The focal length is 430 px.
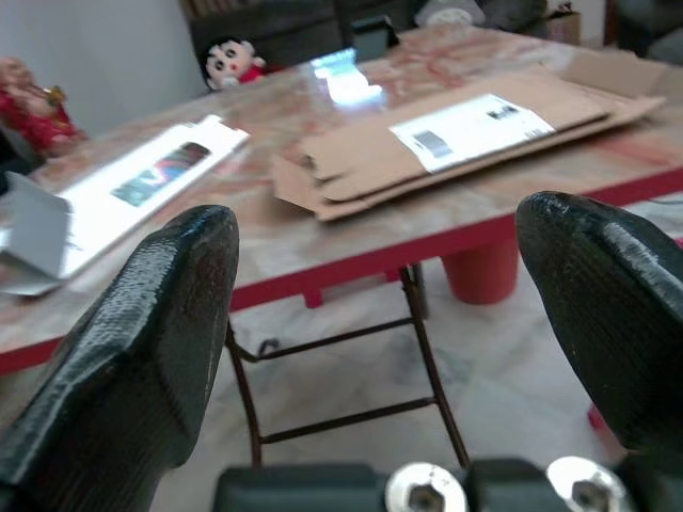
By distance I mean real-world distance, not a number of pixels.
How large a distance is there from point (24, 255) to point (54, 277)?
0.03 meters

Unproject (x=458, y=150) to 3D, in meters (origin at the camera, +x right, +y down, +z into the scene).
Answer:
(0.084, -0.070, 0.309)

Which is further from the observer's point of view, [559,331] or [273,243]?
[273,243]

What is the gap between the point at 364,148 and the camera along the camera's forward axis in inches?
14.25

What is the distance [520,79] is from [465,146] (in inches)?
5.63

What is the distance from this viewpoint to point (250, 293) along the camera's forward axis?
10.41 inches

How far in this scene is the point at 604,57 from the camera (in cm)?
36.4

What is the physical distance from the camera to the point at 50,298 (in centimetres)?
33.0

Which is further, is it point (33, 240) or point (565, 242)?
point (33, 240)

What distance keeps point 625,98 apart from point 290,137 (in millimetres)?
330

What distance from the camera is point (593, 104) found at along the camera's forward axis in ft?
1.03

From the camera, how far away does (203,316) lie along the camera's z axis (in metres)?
0.07

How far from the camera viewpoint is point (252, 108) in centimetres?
72.9

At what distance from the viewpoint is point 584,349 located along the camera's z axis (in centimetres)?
7.6

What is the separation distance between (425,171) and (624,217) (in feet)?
0.76

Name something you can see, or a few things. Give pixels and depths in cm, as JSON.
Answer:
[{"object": "carton", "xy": [449, 134], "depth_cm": 33.5}]

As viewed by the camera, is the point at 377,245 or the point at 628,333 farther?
the point at 377,245

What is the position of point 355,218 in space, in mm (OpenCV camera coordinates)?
(11, -21, 293)
